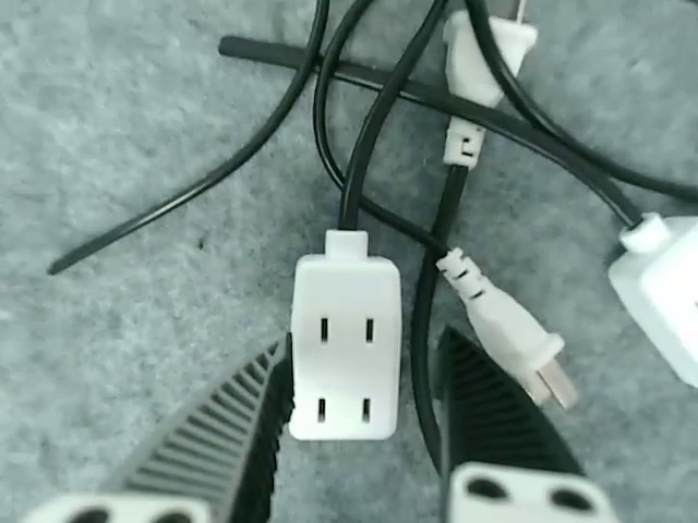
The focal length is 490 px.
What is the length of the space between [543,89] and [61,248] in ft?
0.455

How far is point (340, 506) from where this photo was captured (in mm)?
164

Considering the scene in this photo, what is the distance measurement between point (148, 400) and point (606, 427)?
0.143 metres

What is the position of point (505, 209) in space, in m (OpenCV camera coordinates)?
(0.046, -0.013, 0.137)

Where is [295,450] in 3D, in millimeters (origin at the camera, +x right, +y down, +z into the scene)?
(-13, 61, 157)

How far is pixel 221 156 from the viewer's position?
13.3 cm

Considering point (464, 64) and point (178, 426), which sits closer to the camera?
point (178, 426)

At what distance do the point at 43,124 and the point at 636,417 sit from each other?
192 millimetres

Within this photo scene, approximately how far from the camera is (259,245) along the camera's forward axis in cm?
14.1

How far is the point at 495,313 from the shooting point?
0.444ft

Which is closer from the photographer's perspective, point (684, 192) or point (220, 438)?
point (220, 438)

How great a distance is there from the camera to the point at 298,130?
132 millimetres

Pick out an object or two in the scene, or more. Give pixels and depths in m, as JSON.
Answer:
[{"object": "white two-socket outlet", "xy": [346, 349], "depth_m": 0.121}, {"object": "loose white plug", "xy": [513, 343], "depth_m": 0.136}]

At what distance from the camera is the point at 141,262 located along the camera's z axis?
0.141m

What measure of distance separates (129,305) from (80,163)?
0.137 feet

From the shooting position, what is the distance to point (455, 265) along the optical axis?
133mm

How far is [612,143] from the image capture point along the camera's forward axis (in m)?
0.134
